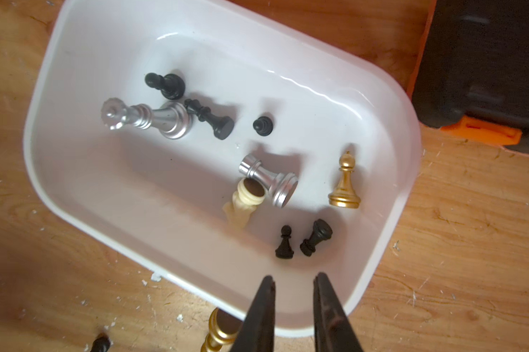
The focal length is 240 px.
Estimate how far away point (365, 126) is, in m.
0.196
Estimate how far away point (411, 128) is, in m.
0.134
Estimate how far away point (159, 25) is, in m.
0.204
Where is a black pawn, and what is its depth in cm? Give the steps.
Pixel: (320, 234)
Opposite edges: (300, 249), (328, 224)
Size in pixels = √((328 − 300)² + (249 − 224)²) = 38 px
Physical size ≈ 3.1 cm
Depth = focal length × physical size ÷ size in pixels = 240 × 3.1 ÷ 38 = 19.6 cm
